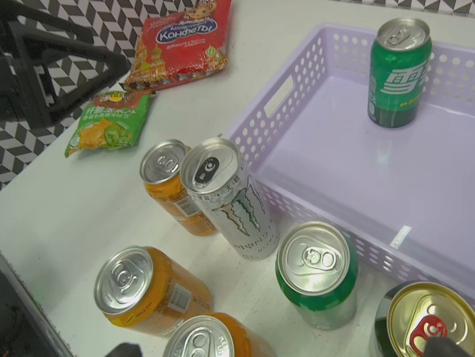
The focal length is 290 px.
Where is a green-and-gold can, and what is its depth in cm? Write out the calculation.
Location: (400, 52)
Edge pixels: (370, 67), (426, 77)
Apparent span = √((426 - 370)² + (77 - 67)²) = 57 px
Actual span ≈ 6.1 cm
Distance = focal length · actual span / apparent span = 290 · 6.1 / 57 = 31.0 cm
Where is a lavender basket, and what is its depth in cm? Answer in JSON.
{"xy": [467, 199], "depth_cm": 32.9}
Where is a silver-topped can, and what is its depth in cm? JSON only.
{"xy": [217, 179], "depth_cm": 23.5}
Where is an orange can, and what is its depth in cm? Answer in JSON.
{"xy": [148, 293], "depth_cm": 23.3}
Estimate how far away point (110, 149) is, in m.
0.501
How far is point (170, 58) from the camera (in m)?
0.538
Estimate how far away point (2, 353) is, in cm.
33.7
